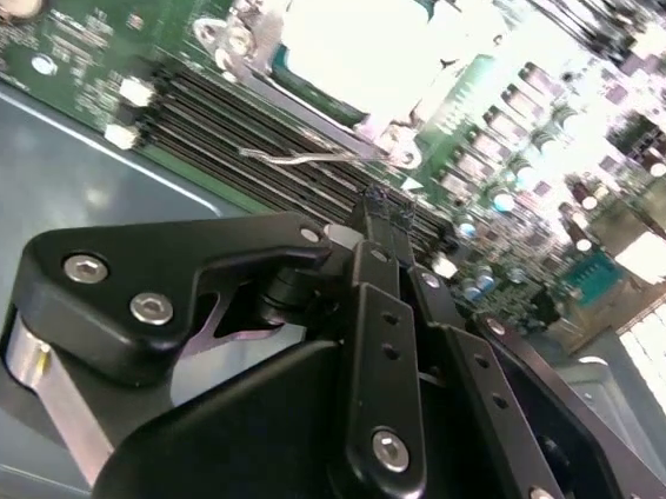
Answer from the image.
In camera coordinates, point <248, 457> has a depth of 60 mm.
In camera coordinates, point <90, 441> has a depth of 65 mm.
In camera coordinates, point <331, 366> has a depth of 82 mm.
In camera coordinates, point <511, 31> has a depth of 171 mm.
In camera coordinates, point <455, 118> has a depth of 190 mm.
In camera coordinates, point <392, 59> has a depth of 173 mm.
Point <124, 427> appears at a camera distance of 65 mm.
